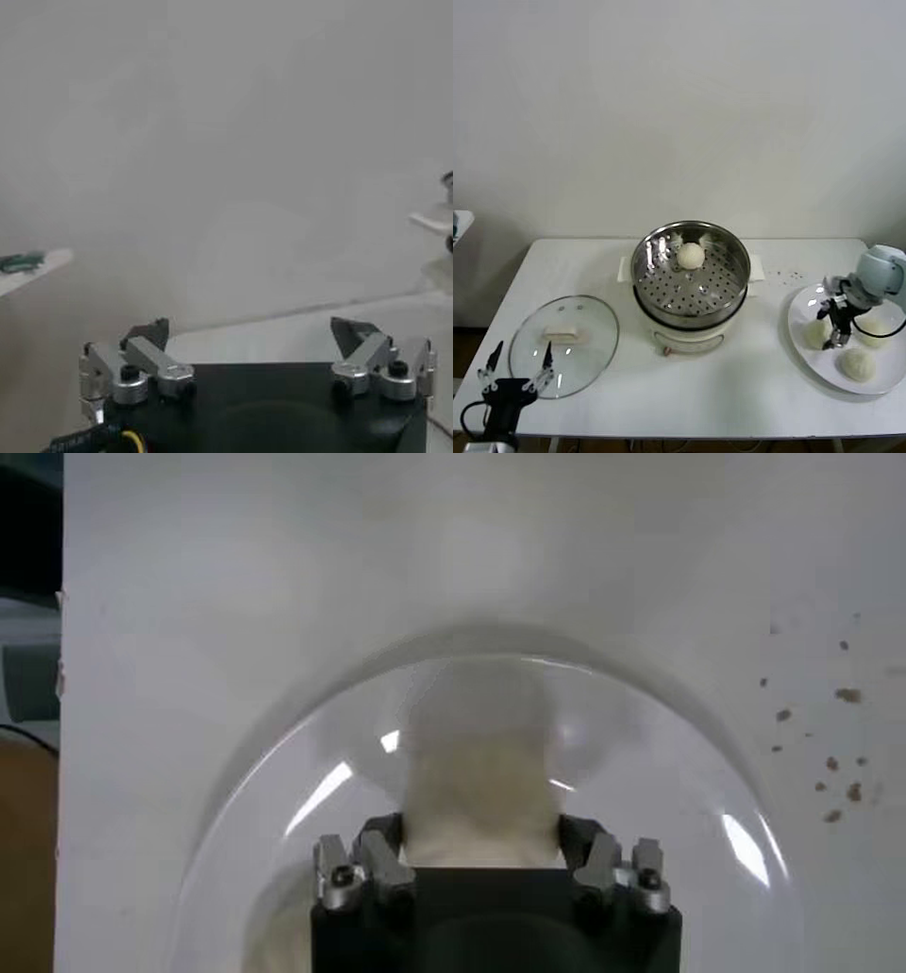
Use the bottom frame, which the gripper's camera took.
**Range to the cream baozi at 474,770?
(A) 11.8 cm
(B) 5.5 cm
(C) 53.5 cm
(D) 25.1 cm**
D

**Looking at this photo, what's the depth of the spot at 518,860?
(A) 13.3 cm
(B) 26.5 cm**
B

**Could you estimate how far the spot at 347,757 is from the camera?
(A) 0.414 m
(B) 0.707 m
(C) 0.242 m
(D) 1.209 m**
C

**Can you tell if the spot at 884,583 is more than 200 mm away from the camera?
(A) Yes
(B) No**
A

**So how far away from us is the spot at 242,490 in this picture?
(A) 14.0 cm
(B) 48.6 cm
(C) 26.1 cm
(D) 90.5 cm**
C

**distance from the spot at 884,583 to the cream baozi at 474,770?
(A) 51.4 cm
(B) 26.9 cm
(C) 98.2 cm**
B

